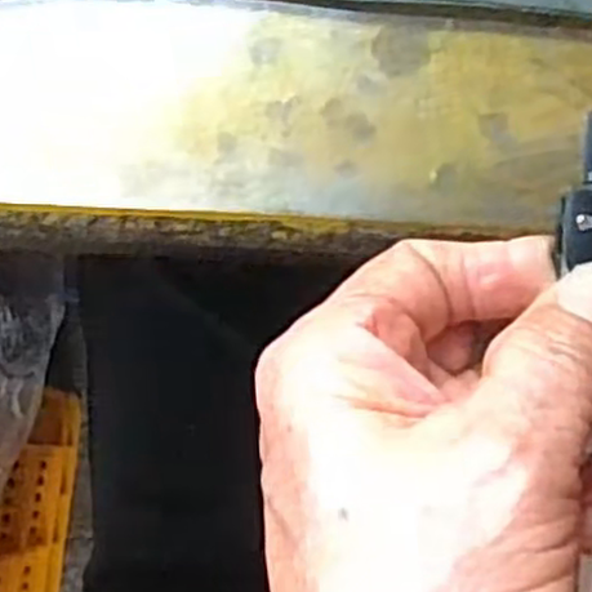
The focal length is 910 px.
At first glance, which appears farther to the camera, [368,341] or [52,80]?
[52,80]

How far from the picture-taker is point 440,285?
7.96 inches

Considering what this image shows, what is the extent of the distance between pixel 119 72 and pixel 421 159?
7.5 centimetres

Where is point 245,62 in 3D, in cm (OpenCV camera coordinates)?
(-1.2, -5.6, 21.5)

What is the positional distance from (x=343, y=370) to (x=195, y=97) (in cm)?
7.9

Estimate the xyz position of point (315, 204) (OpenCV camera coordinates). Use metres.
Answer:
(0.004, -0.021, 0.209)

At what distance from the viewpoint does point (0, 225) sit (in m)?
0.217

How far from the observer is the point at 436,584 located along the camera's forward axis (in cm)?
14.9

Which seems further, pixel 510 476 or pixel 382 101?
pixel 382 101

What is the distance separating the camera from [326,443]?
16.8 cm

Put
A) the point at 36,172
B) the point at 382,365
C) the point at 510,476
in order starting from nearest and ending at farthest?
the point at 510,476 → the point at 382,365 → the point at 36,172

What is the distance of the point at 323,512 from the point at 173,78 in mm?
108

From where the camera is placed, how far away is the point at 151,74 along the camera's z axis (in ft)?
0.699

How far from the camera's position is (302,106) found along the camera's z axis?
0.214m

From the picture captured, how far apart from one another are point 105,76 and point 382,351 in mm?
95

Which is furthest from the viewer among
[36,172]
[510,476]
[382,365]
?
[36,172]

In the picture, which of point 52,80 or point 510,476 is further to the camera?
point 52,80

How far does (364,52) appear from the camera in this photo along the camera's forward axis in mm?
215

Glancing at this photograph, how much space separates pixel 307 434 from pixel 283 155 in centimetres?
7.1

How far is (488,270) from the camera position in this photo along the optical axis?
203 mm

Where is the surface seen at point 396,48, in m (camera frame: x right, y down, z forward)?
(0.024, -0.059, 0.215)

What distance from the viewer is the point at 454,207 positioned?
0.210 m
